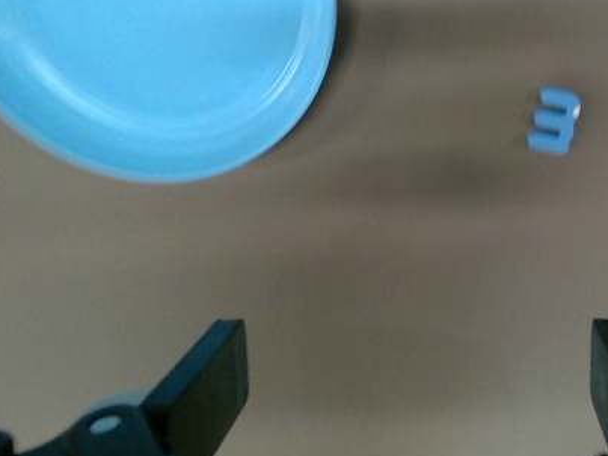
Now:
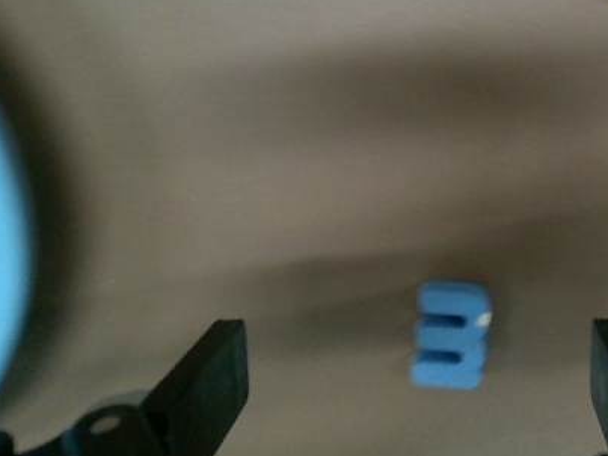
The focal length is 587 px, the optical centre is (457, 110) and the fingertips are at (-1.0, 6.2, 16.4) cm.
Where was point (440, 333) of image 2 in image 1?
[549, 118]
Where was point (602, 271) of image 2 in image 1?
out of view
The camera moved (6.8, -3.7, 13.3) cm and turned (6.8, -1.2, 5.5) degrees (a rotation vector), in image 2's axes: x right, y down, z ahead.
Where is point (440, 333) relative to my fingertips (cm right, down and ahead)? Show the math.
In image 1: (549, 118)
Lens distortion: small
Without the rotation = (549, 118) rotated by (-6.8, 1.2, -5.5) degrees = (566, 179)
Disparity in y = 179 - 333 = -154 px
Pixels from centre = 179 - 110 = 69 px
Depth = (focal length * move down - pixels from centre * move ahead) / disparity = (587 * (-3.7) - 69 * 13.3) / (-154) = (-2171.9 - 917.7) / (-154) = -3089.6 / (-154) = 20.1 cm
Right of the camera = (x - centre x) * depth / focal length = (440 - 457) * 20.1 / 587 = -0.6 cm
Down from the camera = (y - centre y) * depth / focal length = (333 - 110) * 20.1 / 587 = 7.6 cm
From the fingertips = (right, down, depth) - fingertips = (-0.6, 7.6, 20.1) - (-1.0, 6.2, 16.4) = (0.4, 1.4, 3.7) cm
Between the fingers? no
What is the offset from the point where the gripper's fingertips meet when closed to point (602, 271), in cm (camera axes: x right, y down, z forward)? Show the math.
In image 1: out of view, so can't triangulate
Depth by eye: about 20.1 cm
Right of the camera = (x - centre x) * depth / focal length = (602 - 457) * 20.1 / 587 = 5.0 cm
Down from the camera = (y - centre y) * depth / focal length = (271 - 110) * 20.1 / 587 = 5.5 cm
From the fingertips = (right, down, depth) - fingertips = (5.0, 5.5, 20.1) - (-1.0, 6.2, 16.4) = (6.0, -0.7, 3.7) cm
Between the fingers? no
